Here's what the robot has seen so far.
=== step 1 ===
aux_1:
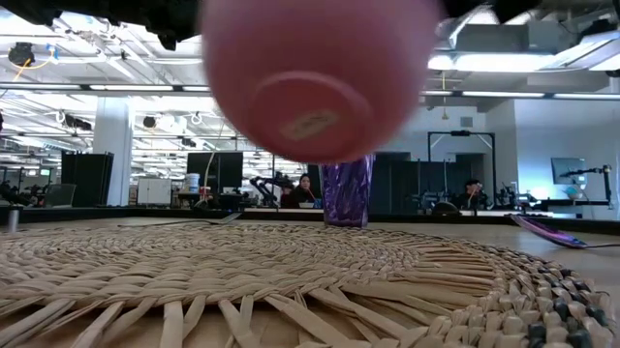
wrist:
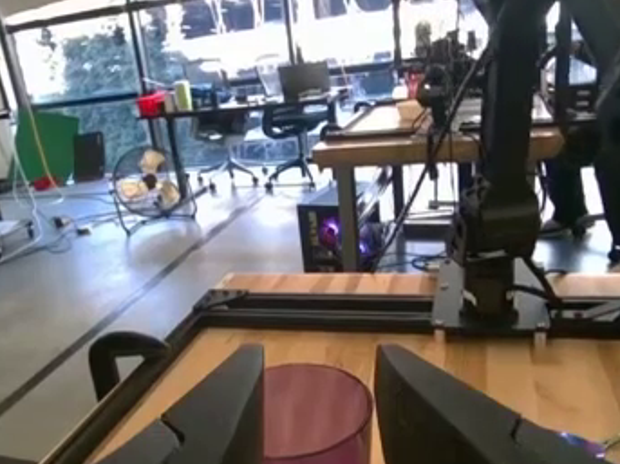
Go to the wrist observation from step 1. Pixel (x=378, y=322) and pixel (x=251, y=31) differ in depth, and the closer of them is pixel (x=378, y=322).
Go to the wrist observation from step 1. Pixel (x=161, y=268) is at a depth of 3.76 m.
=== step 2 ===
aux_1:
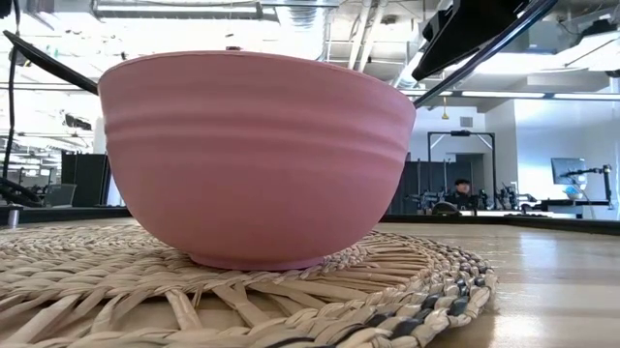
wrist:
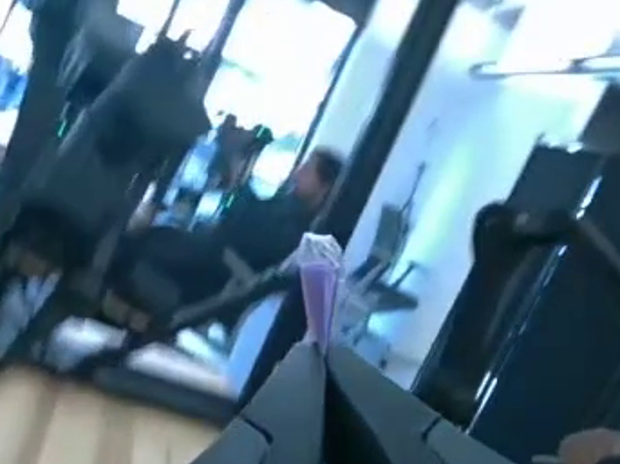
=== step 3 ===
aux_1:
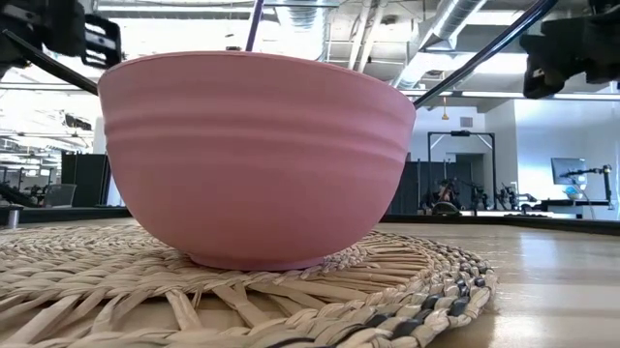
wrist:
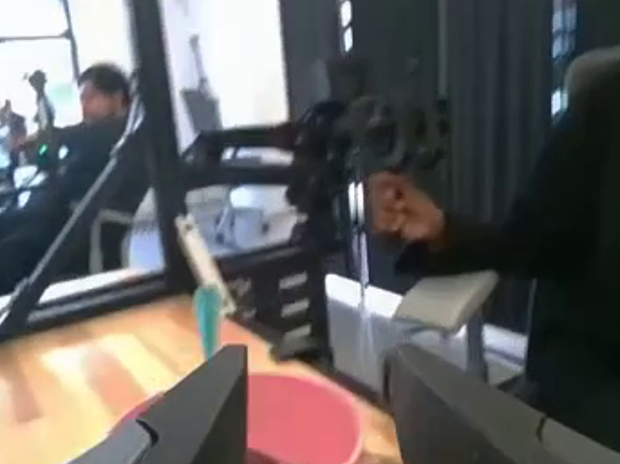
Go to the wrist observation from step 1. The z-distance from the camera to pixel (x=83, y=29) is 4.94 m.
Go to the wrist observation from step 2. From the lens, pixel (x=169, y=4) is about 3.83 m away.
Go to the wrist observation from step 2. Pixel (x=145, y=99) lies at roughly 0.42 m from the camera.
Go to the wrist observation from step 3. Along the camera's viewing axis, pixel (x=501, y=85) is 2.18 m out.
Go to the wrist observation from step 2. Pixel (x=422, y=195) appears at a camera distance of 3.97 m.
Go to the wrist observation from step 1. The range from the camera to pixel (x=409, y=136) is 2.13 m.
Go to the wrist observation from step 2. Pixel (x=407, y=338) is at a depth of 3.95 m.
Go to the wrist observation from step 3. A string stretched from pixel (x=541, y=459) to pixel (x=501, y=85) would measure 2.28 m.
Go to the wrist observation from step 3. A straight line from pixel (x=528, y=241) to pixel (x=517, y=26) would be 1.55 m long.
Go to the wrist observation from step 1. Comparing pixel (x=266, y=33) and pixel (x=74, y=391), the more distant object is pixel (x=266, y=33).
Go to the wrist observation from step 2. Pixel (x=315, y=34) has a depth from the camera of 3.91 m.
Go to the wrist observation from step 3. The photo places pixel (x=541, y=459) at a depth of 0.06 m.
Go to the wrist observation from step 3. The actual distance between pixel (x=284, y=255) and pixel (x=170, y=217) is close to 0.19 m.
